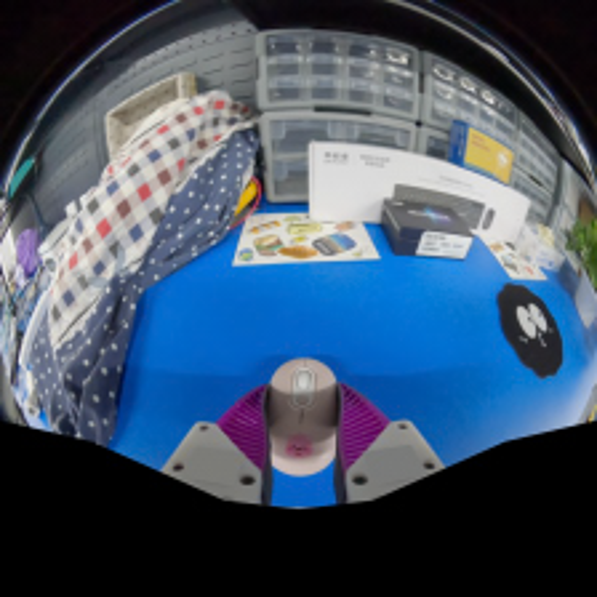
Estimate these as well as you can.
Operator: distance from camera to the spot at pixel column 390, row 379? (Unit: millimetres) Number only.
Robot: 204
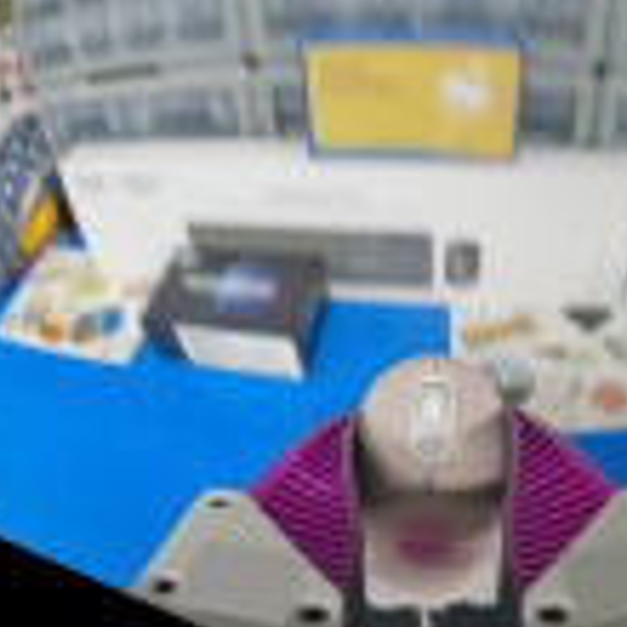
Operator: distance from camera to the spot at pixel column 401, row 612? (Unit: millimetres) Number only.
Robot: 266
